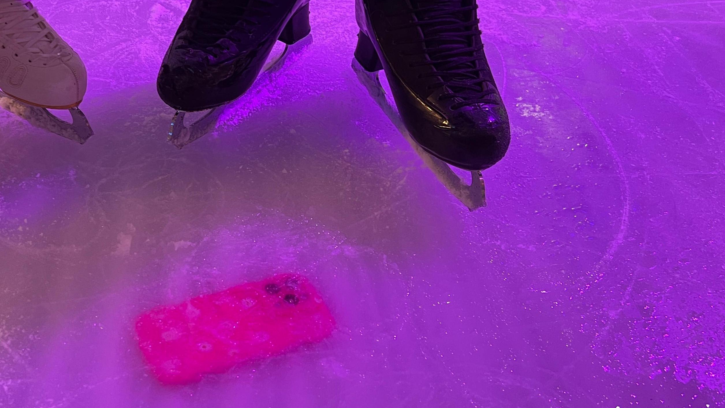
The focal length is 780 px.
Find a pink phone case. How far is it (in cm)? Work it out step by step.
Position in the image: (232, 326)
Opposite edges: (141, 349), (325, 304)
Apparent span = √((325 − 141)² + (349 − 304)²) = 189 px
Real span ≈ 15.7 cm
Depth = focal length × real span / apparent span = 780 × 15.7 / 189 = 64.8 cm
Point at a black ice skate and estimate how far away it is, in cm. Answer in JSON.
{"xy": [434, 80], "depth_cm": 73.5}
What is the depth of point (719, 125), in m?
0.880
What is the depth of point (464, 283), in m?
0.695
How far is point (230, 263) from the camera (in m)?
0.703
